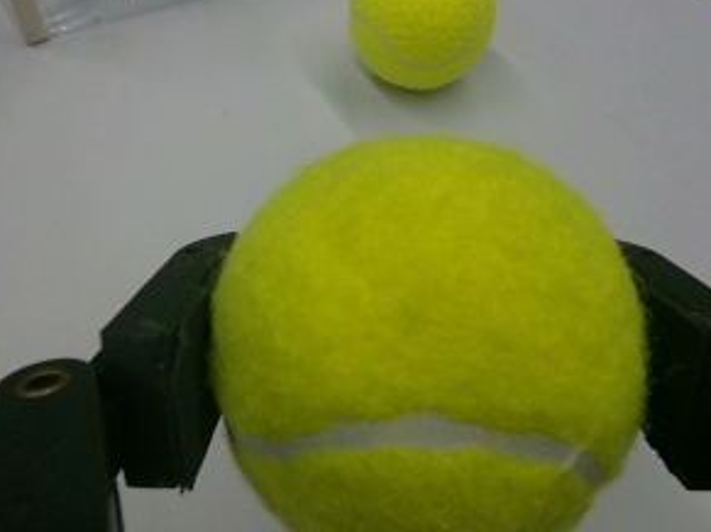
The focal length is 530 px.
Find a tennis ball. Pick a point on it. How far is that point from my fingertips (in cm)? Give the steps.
Where the fingertips would meet: pixel (410, 269), depth ≈ 11.2 cm
Tennis ball: pixel (428, 350), depth ≈ 6.1 cm
Ahead = object depth - fingertip depth = 6.1 - 11.2 = -5.1 cm
Right of the fingertips ≈ -0.2 cm
Down from the fingertips ≈ 0.6 cm
Straight-line distance = √(ahead² + right² + down²) = √((-5.1)² + (-0.2)² + 0.6²) = 5.1 cm
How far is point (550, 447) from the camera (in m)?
0.061
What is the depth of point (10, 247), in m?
0.201
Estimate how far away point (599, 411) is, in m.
0.063
